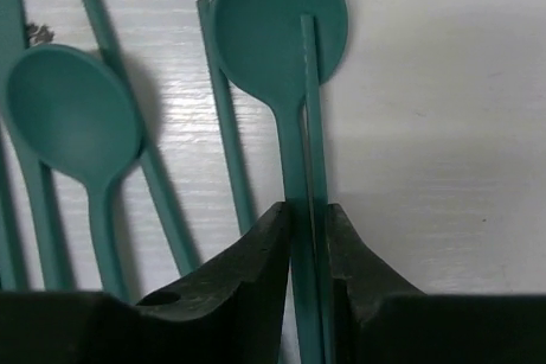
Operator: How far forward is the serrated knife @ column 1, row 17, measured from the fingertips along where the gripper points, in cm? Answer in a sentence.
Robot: In the pointing direction, the distance still to close between the jaws and the serrated knife @ column 1, row 17 is 4.6 cm.
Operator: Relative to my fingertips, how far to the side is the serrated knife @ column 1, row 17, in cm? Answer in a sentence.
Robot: To line the gripper up with the serrated knife @ column 1, row 17, it needs to move 9.8 cm left.
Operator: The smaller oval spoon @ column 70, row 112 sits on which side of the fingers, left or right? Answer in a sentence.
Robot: To bring the tool in line with the smaller oval spoon @ column 70, row 112, nudge it left.
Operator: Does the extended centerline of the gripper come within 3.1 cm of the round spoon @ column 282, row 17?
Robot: no
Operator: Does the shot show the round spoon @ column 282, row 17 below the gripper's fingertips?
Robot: No.
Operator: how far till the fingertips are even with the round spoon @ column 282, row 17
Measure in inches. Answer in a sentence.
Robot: Along where the gripper points, the separation between its tips and the round spoon @ column 282, row 17 is 1.7 in.
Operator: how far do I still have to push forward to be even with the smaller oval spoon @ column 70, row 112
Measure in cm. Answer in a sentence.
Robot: The approach-axis offset between the TCP and the smaller oval spoon @ column 70, row 112 is 1.9 cm.
